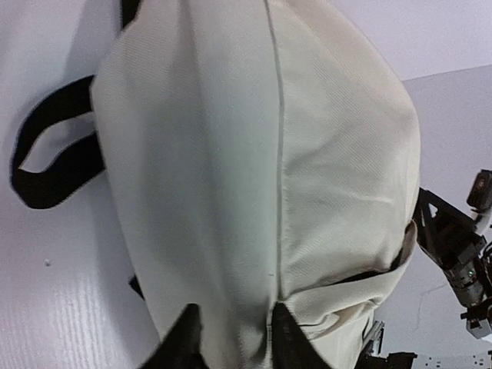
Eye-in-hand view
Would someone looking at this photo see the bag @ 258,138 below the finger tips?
Nope.
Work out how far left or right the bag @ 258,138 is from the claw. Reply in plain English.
Roughly 7 mm right for the bag @ 258,138.
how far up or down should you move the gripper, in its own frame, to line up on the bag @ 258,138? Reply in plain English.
The bag @ 258,138 is 56 mm up.
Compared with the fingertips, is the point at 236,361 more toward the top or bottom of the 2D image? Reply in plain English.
The point at 236,361 is closer to the bottom edge than the fingertips.
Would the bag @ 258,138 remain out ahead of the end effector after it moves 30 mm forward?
yep
